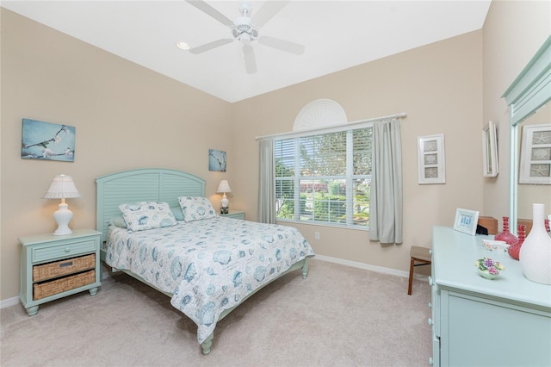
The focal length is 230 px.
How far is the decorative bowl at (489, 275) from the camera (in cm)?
94.4
